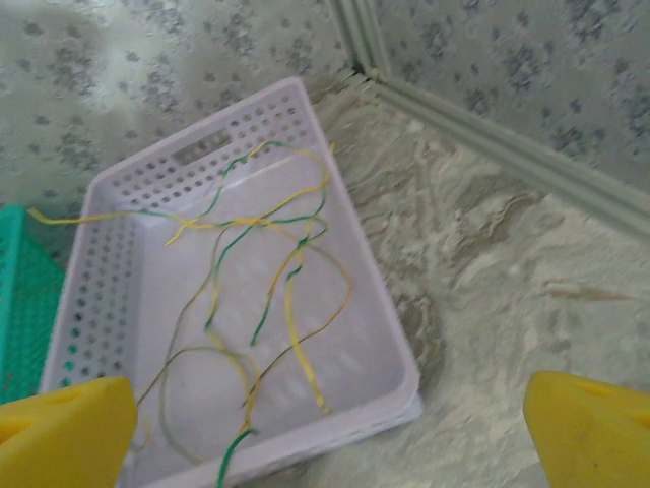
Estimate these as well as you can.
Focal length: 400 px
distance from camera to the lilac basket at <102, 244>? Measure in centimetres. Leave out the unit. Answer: 39.4
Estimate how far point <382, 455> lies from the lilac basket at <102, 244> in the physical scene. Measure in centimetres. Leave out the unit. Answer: 32.5
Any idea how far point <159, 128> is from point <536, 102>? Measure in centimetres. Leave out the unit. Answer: 41.8
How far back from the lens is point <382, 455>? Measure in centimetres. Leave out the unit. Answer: 25.5
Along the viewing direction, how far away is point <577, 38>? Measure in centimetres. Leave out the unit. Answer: 30.1
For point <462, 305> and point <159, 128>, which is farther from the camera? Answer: point <159, 128>
